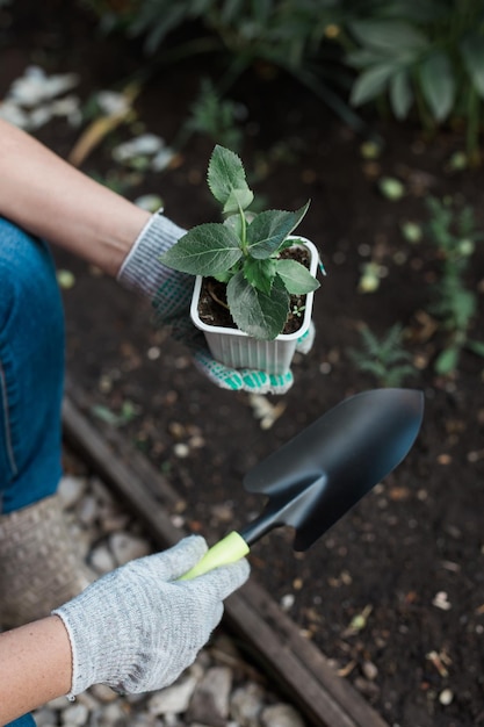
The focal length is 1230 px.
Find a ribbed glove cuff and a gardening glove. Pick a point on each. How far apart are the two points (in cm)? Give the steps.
Ribbed glove cuff: at (149, 256), depth ≈ 107.7 cm
Gardening glove: at (178, 308), depth ≈ 108.6 cm
Difference across the image ≈ 5.2 cm
Depth difference = 108.6 - 107.7 = 0.9 cm
Distance = √(difference across the image² + depth difference²) = √(5.2² + 0.9²) = 5.3 cm
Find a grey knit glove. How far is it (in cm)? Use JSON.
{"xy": [145, 619], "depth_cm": 98.0}
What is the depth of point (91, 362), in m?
1.454
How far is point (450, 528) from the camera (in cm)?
127.7
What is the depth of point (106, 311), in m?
1.497
